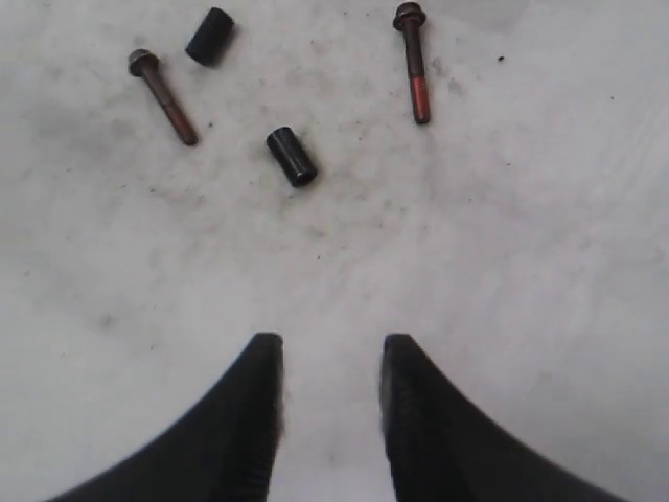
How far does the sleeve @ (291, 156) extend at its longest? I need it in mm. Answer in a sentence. It comes to about 38 mm.
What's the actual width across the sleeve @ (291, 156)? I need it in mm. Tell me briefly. About 17 mm.
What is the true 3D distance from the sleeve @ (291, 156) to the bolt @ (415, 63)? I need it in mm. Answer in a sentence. It comes to 94 mm.
